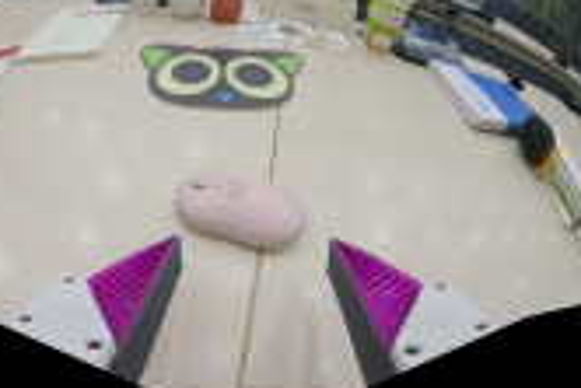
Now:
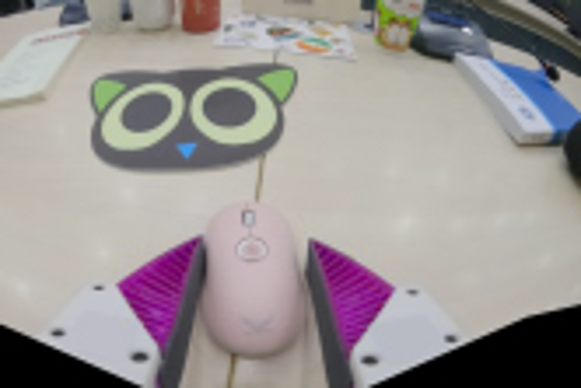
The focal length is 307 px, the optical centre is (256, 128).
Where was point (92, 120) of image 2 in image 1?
[147, 74]
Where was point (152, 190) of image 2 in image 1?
[202, 120]
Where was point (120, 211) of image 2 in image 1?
[179, 131]
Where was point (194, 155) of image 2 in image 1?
[231, 101]
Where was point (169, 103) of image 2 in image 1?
[208, 68]
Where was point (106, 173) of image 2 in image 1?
[164, 107]
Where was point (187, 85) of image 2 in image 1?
[221, 58]
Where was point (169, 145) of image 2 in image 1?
[212, 94]
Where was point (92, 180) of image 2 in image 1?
[153, 111]
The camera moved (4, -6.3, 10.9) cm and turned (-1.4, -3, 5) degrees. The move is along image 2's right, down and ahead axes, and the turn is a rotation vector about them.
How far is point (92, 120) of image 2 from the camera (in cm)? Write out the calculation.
Same point in image 1: (147, 74)
Lens distortion: too large to triangulate
Depth by eye ≈ 29.8 cm
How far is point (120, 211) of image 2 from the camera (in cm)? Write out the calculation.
Same point in image 1: (179, 131)
Lens distortion: too large to triangulate
Depth by eye ≈ 21.6 cm
